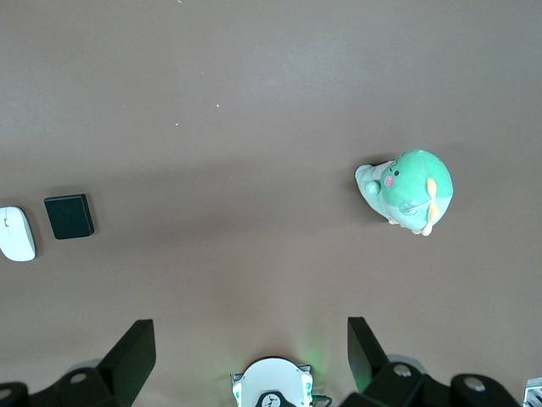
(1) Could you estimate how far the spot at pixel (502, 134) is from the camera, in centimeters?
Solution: 63.5 centimeters
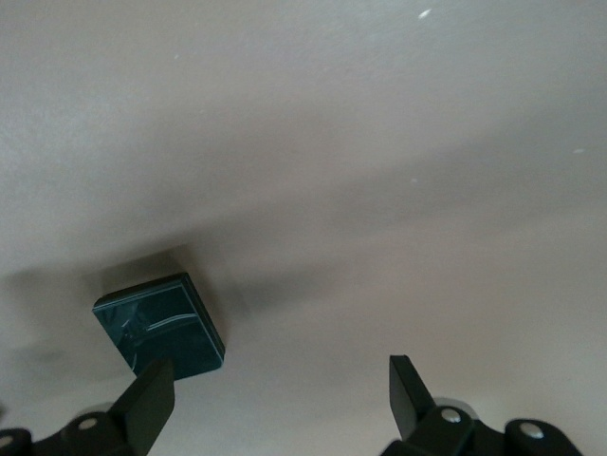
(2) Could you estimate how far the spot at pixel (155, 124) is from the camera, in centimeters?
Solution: 23.0 centimeters
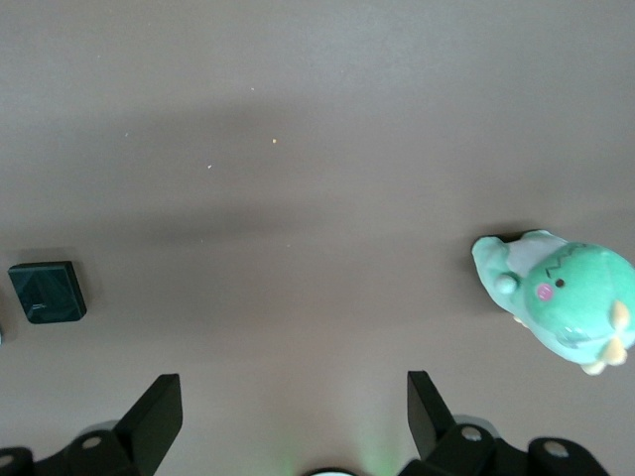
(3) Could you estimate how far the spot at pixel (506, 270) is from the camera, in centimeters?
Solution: 44.1 centimeters
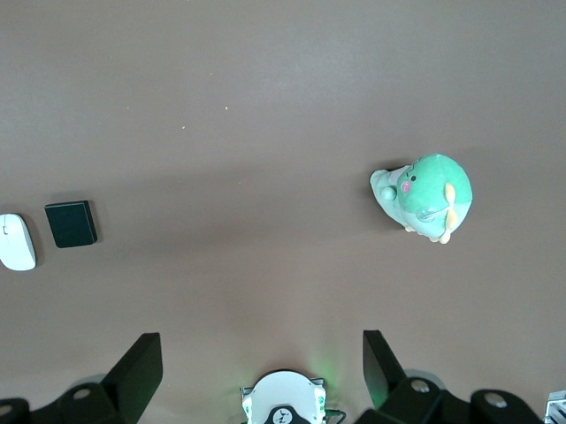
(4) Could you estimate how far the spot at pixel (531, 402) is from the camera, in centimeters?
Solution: 81.7 centimeters
